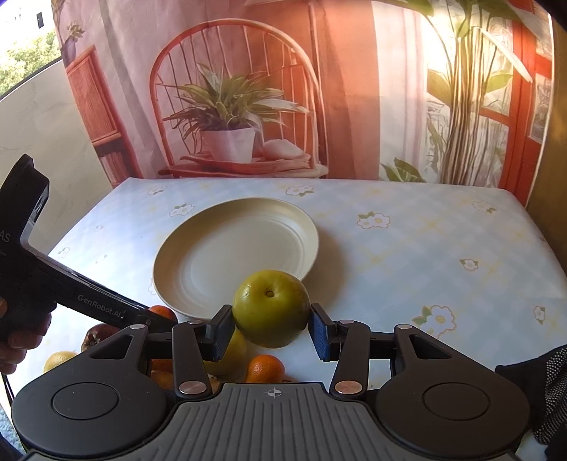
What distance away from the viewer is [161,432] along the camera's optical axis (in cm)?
4.1

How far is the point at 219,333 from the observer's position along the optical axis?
103 mm

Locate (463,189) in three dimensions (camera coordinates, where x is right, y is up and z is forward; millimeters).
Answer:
(324, 96, 354)

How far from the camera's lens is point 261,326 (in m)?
0.120

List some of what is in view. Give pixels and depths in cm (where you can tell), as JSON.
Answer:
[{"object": "dark red fruit", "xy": [97, 335]}, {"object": "yellow fruit", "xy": [59, 357]}, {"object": "yellow-green apple", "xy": [271, 307], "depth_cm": 12.1}, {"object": "mandarin", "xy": [265, 368], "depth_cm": 17.9}, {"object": "flowered tablecloth", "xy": [425, 255], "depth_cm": 26.9}]

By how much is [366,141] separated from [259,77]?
24.4 cm

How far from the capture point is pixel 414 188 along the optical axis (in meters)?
0.376

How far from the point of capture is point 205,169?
636 millimetres

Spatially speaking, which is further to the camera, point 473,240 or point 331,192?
point 331,192

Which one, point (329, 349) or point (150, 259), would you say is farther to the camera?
point (150, 259)

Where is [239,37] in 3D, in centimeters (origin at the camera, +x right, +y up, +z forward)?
(-5.9, 39.1, 37.7)

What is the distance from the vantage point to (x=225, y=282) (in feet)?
0.941

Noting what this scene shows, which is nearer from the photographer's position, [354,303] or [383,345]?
[383,345]

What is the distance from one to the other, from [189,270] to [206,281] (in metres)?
0.034

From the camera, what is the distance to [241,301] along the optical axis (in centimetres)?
12.7

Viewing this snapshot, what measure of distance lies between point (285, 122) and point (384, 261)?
353mm

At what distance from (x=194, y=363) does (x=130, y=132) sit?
743 mm

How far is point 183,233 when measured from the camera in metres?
0.343
